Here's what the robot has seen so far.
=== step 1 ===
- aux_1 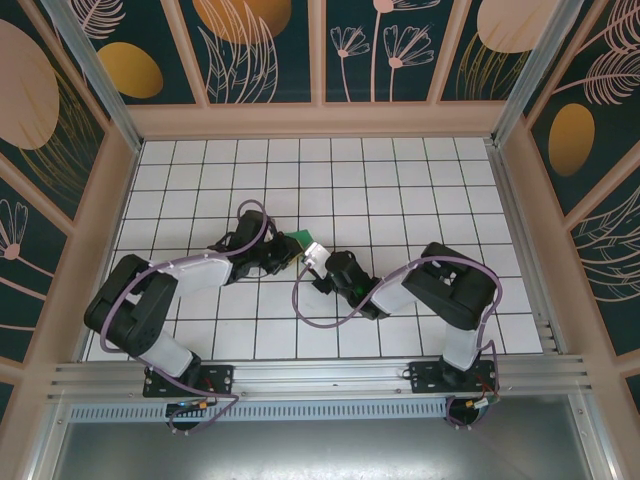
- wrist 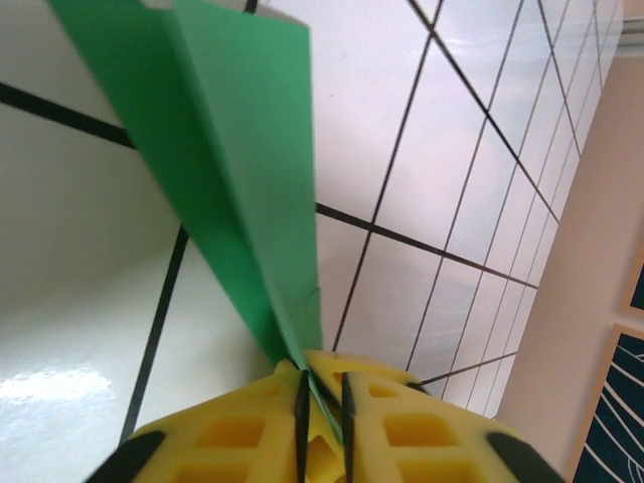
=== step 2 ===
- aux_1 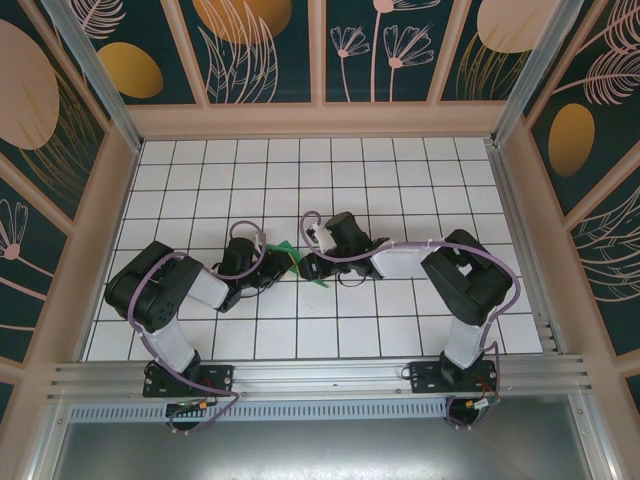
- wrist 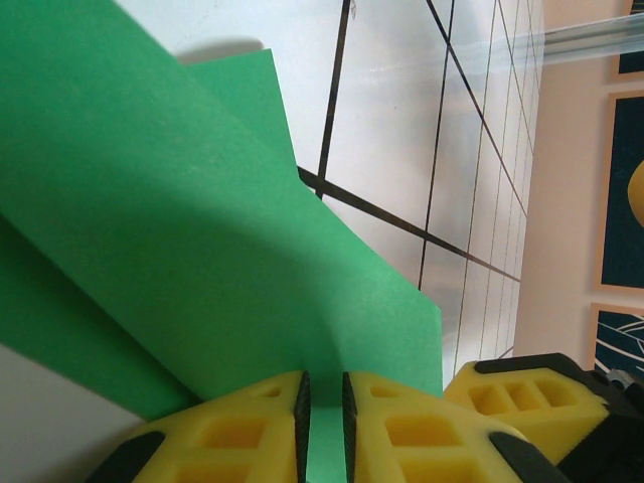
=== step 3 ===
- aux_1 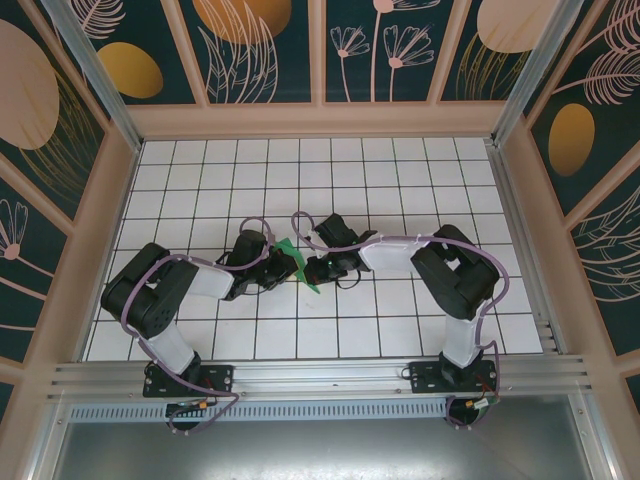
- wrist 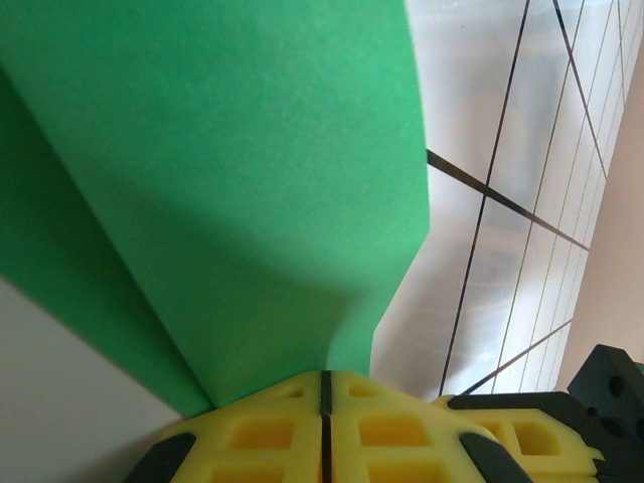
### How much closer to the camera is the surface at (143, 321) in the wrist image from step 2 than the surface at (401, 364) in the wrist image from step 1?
203 millimetres

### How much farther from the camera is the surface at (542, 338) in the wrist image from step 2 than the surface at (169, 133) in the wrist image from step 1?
542 millimetres

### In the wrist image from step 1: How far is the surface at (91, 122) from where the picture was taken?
92 millimetres

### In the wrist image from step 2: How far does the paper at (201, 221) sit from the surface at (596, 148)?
764 millimetres

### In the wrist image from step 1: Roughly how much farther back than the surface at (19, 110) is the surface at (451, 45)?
128 millimetres

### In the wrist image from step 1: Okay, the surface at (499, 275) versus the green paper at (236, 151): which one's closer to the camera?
the green paper at (236, 151)

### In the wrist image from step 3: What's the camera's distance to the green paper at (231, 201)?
63 millimetres

